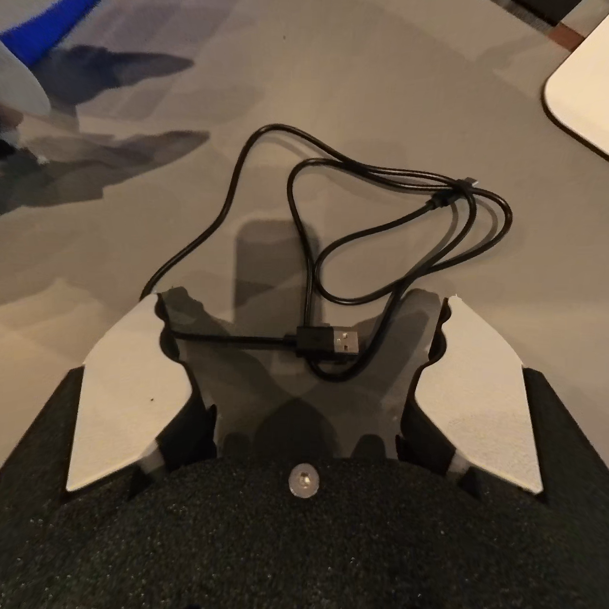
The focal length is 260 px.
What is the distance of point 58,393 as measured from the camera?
0.069 metres

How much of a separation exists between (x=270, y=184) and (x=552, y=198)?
176 millimetres

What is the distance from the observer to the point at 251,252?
14.7 cm

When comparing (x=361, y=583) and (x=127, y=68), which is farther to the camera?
(x=127, y=68)

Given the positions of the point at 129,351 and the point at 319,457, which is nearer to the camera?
the point at 129,351

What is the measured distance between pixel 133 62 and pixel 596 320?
1.088 ft

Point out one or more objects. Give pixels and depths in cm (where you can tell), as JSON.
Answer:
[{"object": "black USB cable", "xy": [395, 257]}, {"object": "grey table", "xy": [395, 82], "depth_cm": 17.7}]

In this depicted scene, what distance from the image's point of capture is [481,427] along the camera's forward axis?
61 mm

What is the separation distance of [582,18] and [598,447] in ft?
1.003

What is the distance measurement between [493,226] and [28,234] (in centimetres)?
27.1

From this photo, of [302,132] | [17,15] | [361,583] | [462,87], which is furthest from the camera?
[462,87]

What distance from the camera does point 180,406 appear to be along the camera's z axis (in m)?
0.066

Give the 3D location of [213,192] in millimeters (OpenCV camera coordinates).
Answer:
(-55, -68, 155)

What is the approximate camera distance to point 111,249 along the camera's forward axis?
0.145m

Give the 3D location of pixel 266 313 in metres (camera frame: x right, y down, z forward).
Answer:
(-0.020, 0.005, 0.139)

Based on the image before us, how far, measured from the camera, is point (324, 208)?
15.4 centimetres

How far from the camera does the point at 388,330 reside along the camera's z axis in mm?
139

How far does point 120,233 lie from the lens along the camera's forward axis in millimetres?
147
